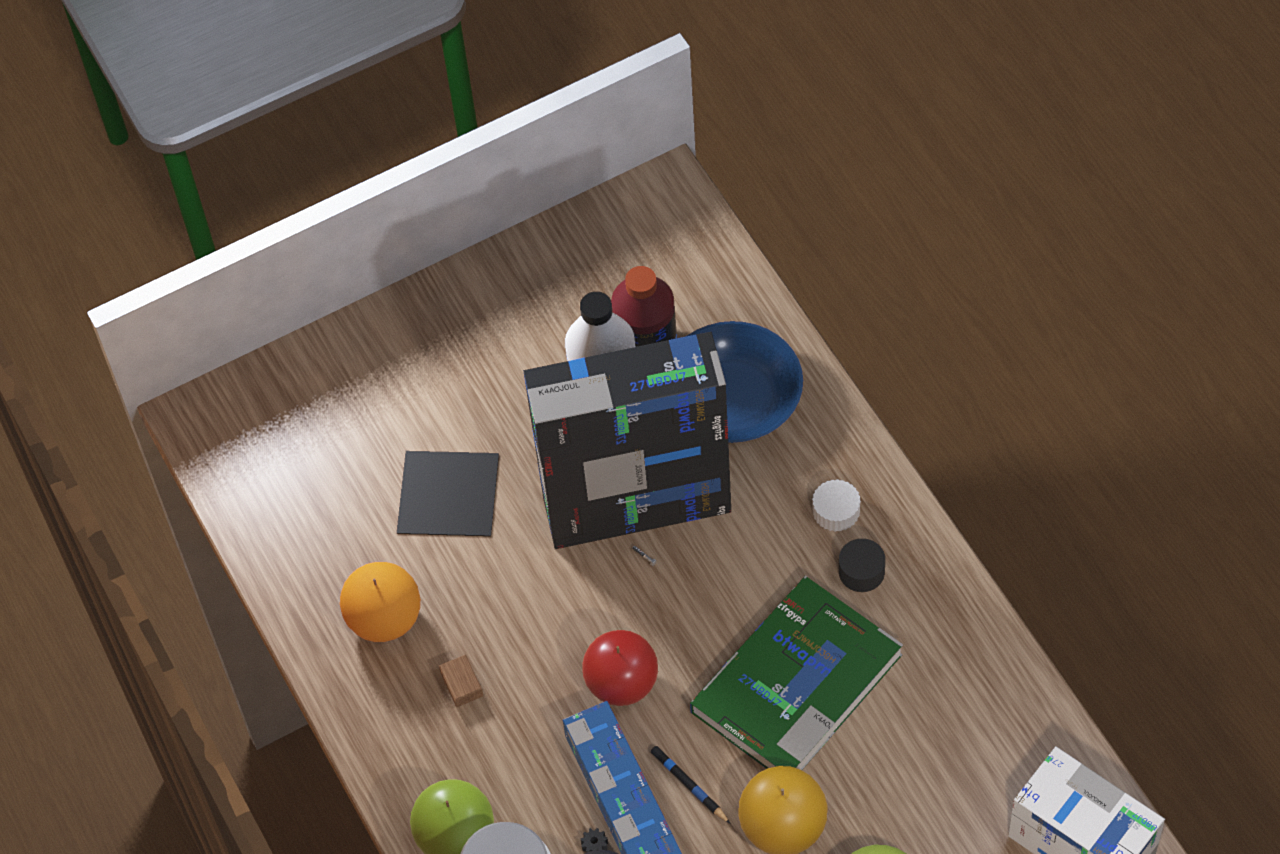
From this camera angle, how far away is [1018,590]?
3755 mm

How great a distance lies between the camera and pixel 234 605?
339.4 centimetres

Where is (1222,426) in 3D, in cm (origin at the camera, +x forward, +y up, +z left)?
(386.2, 0.1, -75.4)

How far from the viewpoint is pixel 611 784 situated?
8.909 ft

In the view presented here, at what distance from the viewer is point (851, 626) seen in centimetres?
280.5

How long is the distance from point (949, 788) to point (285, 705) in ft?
3.779

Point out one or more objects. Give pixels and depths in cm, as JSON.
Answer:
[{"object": "cap", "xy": [836, 505], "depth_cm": 287.3}, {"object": "box", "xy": [631, 439], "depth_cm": 274.0}]

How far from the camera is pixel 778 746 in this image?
108.09 inches

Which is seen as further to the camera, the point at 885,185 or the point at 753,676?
the point at 885,185

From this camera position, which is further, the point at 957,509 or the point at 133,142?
the point at 133,142

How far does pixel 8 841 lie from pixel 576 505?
1.172 meters

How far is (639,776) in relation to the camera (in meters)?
2.718

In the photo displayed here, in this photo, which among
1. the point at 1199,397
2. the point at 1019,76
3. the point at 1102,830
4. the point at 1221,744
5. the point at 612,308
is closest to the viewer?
the point at 1102,830

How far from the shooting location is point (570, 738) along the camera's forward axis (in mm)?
2749

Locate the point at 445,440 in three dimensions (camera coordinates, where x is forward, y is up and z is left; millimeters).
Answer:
(2956, -13, 193)

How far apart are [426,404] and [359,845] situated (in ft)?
2.767

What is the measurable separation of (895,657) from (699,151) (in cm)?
146.1

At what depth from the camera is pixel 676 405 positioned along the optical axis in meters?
2.706
